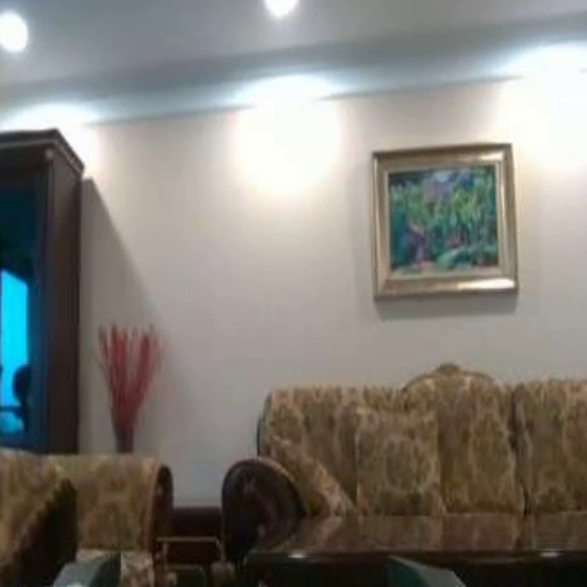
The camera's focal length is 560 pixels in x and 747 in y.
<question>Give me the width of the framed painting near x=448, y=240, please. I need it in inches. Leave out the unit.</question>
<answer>30.8</answer>
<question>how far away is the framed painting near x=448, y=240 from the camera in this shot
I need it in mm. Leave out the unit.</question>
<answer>3243</answer>
